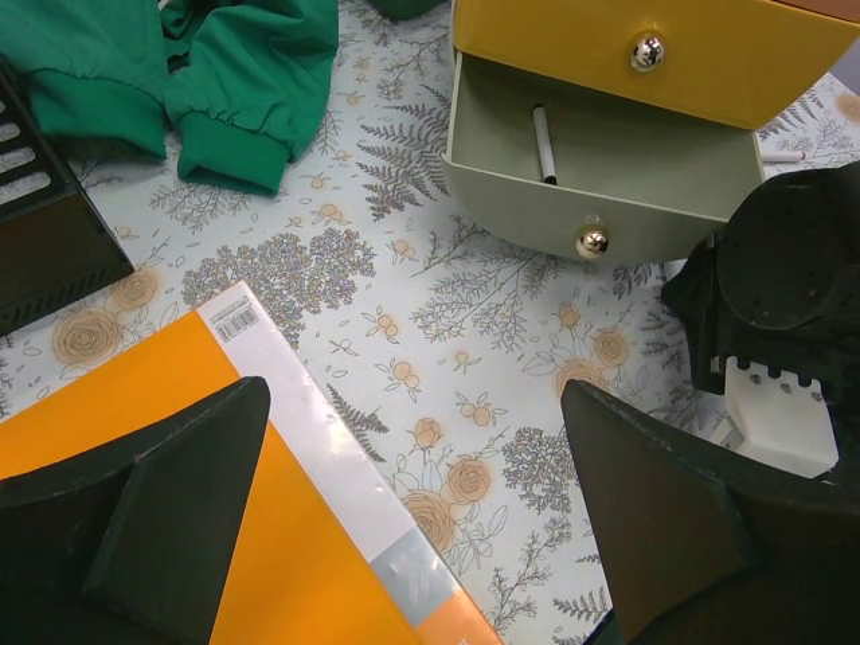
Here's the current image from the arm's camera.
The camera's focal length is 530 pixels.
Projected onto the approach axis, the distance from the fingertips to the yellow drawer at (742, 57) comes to 0.237 m.
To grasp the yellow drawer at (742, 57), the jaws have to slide right.
